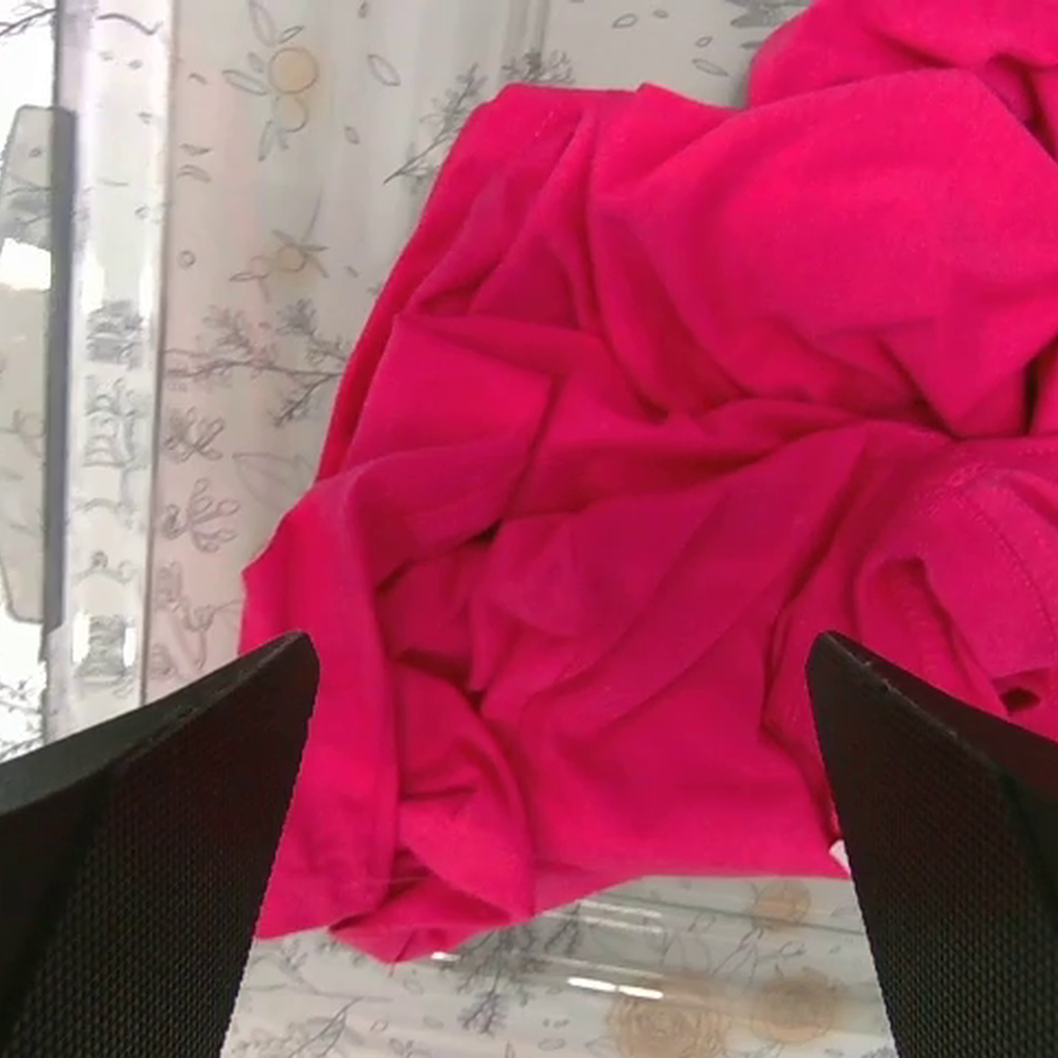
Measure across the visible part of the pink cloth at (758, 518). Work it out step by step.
Real span ~ 20.0 cm
Endpoints: (758, 65), (758, 871)
Apparent span = 871 - 65 = 806 px
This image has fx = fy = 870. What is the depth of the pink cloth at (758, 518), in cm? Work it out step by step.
Distance = focal length * real span / apparent span = 870 * 20.0 / 806 = 21.6 cm
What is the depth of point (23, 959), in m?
0.07
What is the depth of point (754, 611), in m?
0.21
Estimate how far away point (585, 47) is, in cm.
21.7
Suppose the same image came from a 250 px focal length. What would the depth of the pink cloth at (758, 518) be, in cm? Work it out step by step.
Distance = focal length * real span / apparent span = 250 * 20.0 / 806 = 6.2 cm
